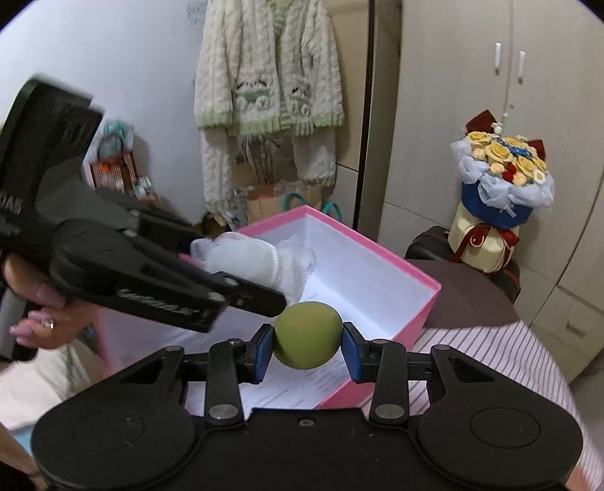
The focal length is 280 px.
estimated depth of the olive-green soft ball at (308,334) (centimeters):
13
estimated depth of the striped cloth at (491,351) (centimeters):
31
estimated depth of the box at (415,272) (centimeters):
27
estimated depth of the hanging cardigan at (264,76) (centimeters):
75
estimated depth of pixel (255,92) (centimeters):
78
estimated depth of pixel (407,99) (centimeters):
74
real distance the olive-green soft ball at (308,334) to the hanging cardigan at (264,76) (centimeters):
92
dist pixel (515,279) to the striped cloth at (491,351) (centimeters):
49
